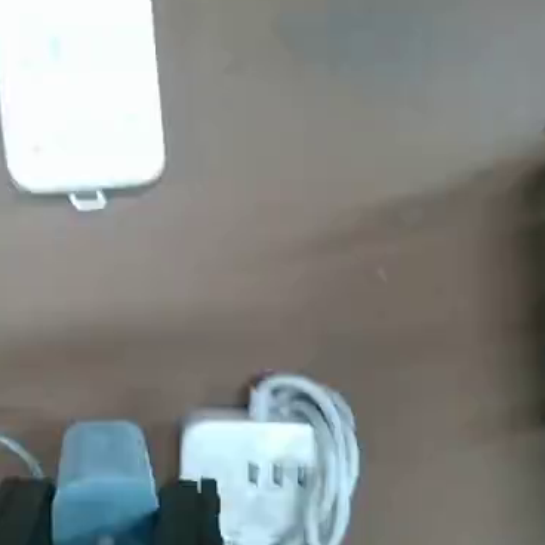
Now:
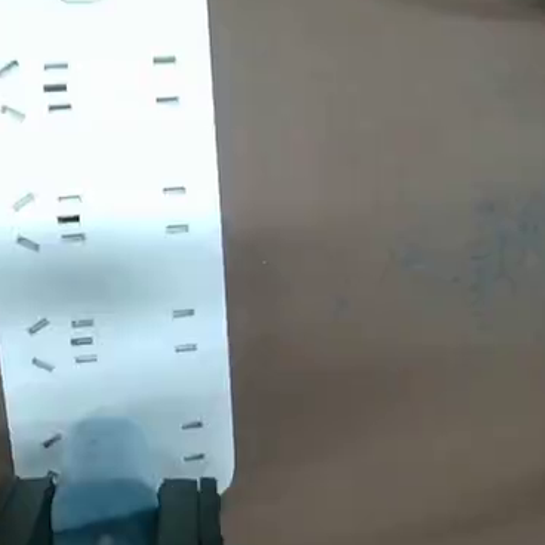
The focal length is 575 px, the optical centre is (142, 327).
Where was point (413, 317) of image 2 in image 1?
[293, 71]
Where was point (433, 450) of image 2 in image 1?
[314, 176]
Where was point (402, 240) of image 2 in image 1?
[281, 12]
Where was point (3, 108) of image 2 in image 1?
out of view
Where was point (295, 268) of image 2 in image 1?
[206, 28]
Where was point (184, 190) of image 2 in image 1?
out of view
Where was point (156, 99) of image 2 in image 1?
out of view
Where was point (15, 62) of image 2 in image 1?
out of view
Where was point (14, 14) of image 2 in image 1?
out of view
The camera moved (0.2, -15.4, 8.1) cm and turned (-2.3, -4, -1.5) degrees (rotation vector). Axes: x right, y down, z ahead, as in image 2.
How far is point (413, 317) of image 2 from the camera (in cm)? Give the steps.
Same point in image 1: (293, 71)
Lens distortion: small
With the camera's turn undone = (293, 71) rotated by (2.3, 4, 1.5) degrees = (347, 42)
Shift in y = 42 - 317 = -275 px
Pixels from centre = 42 - 327 = -285 px
Depth = (focal length * move down - pixels from centre * move ahead) / shift = (575 * (-15.4) - (-285) * 8.1) / (-275) = (-8855 - (-2308.5)) / (-275) = -6546.5 / (-275) = 23.8 cm
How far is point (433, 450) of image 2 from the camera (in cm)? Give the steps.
Same point in image 1: (314, 176)
Lens distortion: small
With the camera's turn undone = (314, 176) rotated by (2.3, 4, 1.5) degrees = (365, 152)
Shift in y = 152 - 450 = -298 px
Pixels from centre = 152 - 327 = -175 px
Depth = (focal length * move down - pixels from centre * move ahead) / shift = (575 * (-15.4) - (-175) * 8.1) / (-298) = (-8855 - (-1417.5)) / (-298) = -7437.5 / (-298) = 25.0 cm
